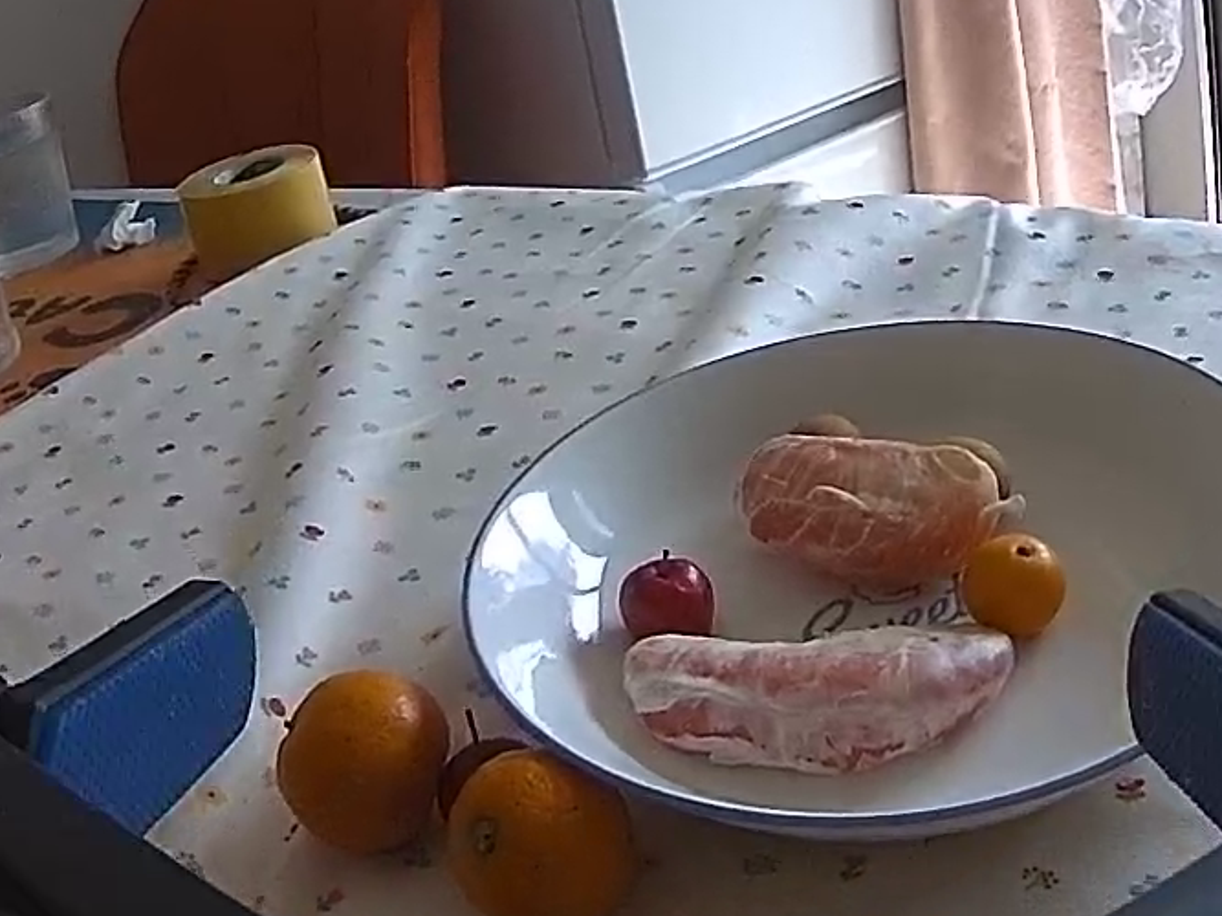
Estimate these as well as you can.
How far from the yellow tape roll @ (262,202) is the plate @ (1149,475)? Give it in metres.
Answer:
Somewhere around 0.485 metres.
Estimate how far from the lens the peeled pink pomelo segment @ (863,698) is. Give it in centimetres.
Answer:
Its depth is about 28.5 centimetres.
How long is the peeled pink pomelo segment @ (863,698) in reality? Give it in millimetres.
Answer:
Roughly 82 millimetres.
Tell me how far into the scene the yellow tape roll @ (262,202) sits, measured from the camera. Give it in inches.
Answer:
Depth: 26.8 inches.
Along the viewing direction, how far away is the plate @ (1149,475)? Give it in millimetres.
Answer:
The camera is 346 millimetres from the plate @ (1149,475).
